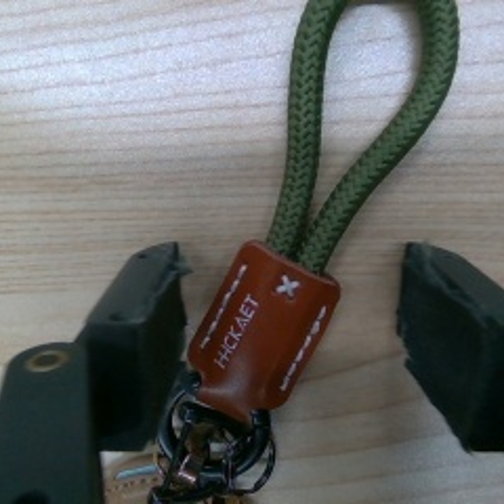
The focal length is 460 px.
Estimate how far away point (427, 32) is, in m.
0.090
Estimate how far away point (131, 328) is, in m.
0.066
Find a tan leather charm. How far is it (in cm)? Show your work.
Location: (261, 330)
Edges: (210, 310), (305, 360)
Apparent span = sqrt((305 - 210)^2 + (360 - 310)^2) = 107 px
True span ≈ 2.4 cm
Distance from the camera = focal length * true span / apparent span = 460 * 2.4 / 107 = 10.3 cm
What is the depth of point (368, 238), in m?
0.104
